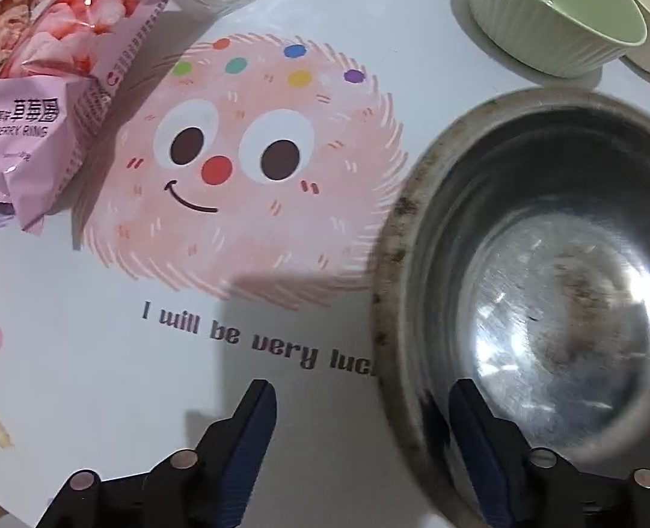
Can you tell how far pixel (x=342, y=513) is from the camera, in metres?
Depth: 0.148 m.

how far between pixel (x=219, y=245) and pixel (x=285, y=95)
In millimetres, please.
It comes to 87 mm.

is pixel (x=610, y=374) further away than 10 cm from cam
yes

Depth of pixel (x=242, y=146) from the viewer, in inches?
It's about 7.1 in away.

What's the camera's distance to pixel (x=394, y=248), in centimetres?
11.3 cm or so.

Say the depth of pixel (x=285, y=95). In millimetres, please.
That's 185 mm.

